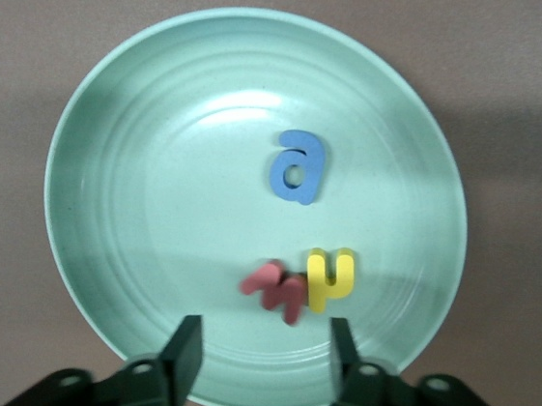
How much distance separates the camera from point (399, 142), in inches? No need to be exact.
7

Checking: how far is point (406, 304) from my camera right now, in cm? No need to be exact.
18

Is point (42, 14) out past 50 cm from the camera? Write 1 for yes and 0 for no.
0

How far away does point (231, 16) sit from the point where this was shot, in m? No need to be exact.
0.15

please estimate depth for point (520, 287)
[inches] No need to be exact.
7

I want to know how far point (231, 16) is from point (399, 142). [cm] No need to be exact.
9

